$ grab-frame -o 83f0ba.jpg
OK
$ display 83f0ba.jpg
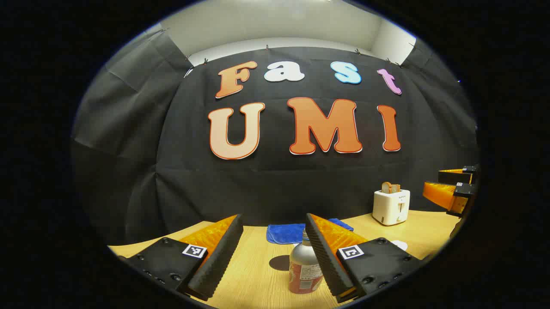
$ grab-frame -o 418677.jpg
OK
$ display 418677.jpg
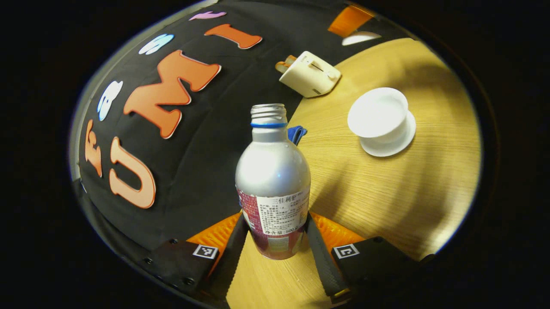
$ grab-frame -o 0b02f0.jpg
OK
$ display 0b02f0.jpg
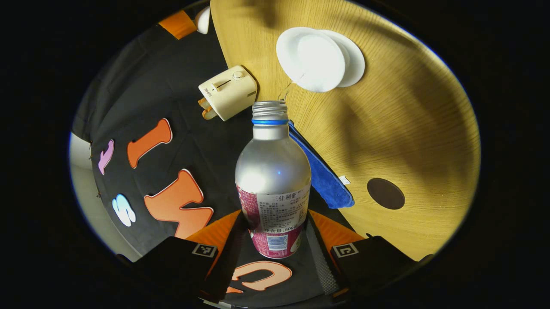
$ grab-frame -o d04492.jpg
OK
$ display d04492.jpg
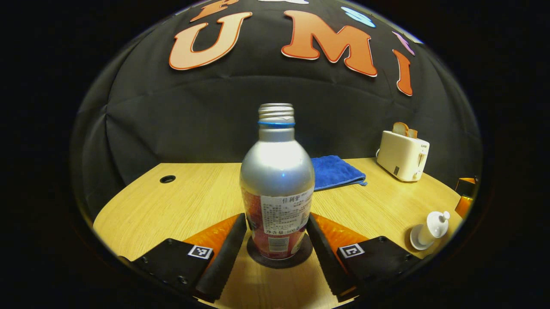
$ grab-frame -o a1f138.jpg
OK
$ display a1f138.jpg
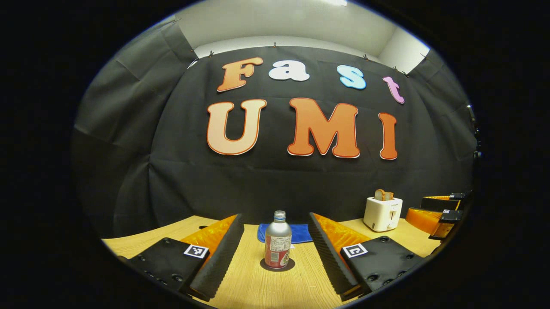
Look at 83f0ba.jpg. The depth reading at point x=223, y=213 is 22.7 inches.
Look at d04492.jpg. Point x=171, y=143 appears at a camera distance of 15.8 inches.
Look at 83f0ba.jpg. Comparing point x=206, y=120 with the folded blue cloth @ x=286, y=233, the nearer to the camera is the folded blue cloth @ x=286, y=233.
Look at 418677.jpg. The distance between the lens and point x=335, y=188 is 7.5 inches.
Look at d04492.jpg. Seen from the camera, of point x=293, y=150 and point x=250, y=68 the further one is point x=250, y=68.
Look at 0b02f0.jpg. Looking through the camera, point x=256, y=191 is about 3.5 inches away.
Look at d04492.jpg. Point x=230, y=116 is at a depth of 15.2 inches.
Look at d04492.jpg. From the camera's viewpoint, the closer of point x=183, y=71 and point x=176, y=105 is point x=183, y=71.
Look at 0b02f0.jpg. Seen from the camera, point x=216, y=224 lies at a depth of 4.1 inches.
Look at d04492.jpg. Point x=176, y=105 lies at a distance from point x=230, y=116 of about 7.8 inches.
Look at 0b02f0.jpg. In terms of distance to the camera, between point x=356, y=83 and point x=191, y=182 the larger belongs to point x=191, y=182.
